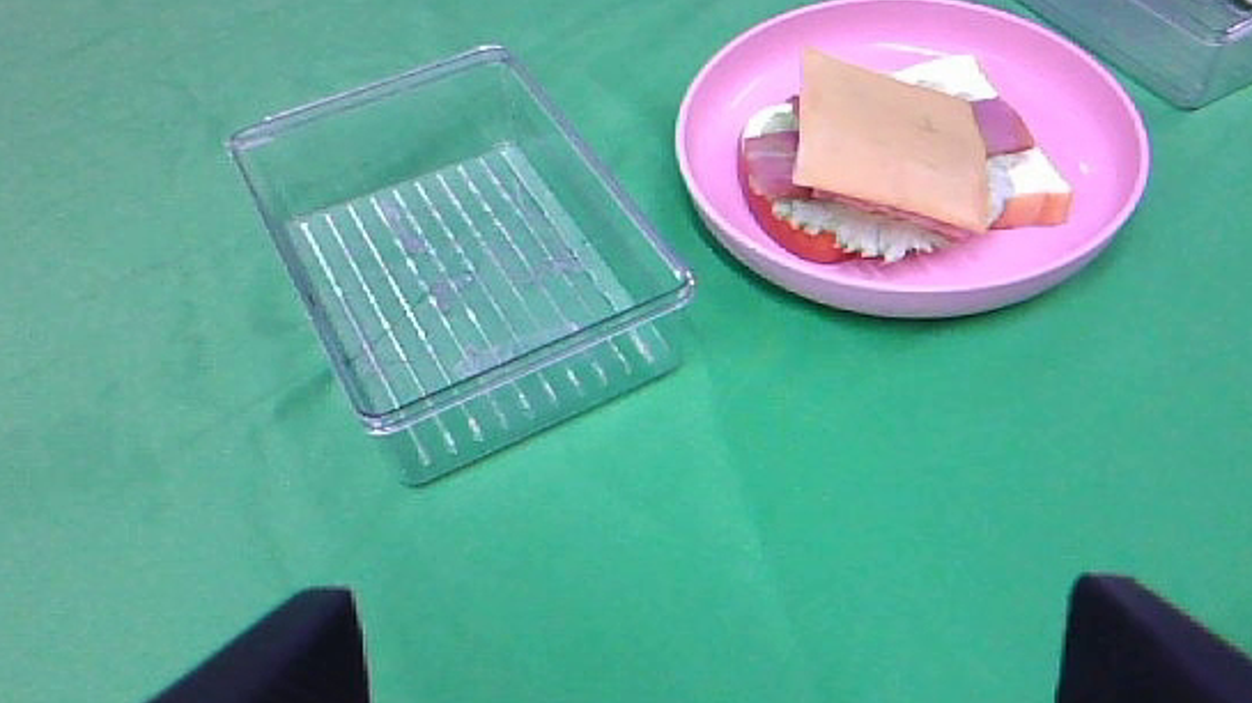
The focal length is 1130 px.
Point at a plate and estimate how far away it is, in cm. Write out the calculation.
Location: (1083, 116)
Edges: (678, 155), (1147, 155)
Size in pixels = 1147 - 678 = 469 px
Actual size ~ 20.7 cm
Distance from the camera = focal length * actual size / size in pixels = 1130 * 20.7 / 469 = 49.9 cm
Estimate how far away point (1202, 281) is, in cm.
49.0
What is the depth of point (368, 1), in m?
0.650
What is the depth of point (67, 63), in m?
0.618
